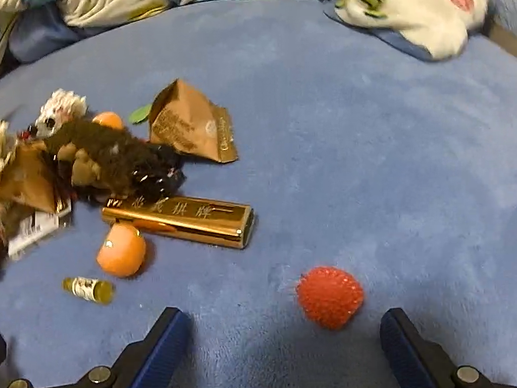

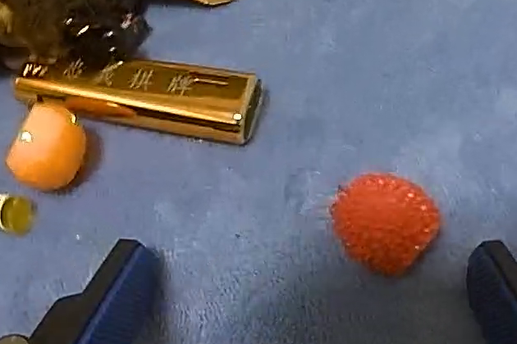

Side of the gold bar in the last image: left.
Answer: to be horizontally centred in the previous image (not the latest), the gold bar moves right.
